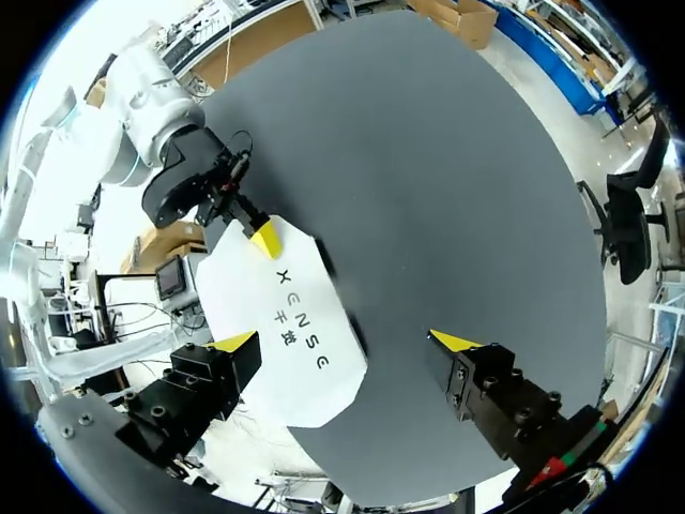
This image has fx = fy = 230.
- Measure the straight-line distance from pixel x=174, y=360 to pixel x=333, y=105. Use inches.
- Roughly 16.3 in.
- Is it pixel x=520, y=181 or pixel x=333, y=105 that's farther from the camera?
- I'd go with pixel x=333, y=105.
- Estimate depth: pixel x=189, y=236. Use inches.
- I'd estimate 43.6 in.
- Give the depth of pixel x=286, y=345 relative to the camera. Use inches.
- It's 8.6 in away.
